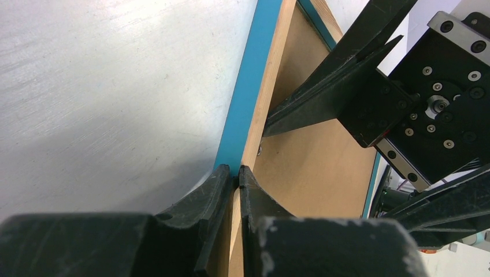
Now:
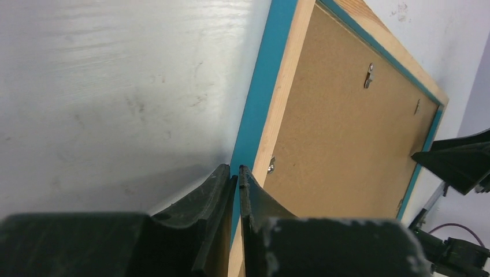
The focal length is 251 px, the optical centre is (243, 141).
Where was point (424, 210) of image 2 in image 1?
[388, 166]
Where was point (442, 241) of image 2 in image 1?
[409, 194]
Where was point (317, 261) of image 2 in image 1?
on the gripper
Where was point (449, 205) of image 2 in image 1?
hidden
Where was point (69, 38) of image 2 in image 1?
out of view
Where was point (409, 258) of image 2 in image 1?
on the gripper
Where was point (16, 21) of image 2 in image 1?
out of view
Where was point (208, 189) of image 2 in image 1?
on the gripper
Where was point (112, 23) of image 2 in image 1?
out of view
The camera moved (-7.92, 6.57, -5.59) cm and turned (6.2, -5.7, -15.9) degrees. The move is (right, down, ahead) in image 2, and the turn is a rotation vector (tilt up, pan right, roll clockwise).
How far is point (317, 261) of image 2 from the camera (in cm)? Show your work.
In image 1: it moves with the camera, so can't triangulate
Depth by eye ≈ 3.0 cm
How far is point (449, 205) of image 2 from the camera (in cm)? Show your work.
In image 1: hidden, so can't triangulate
Depth by eye ≈ 82.4 cm
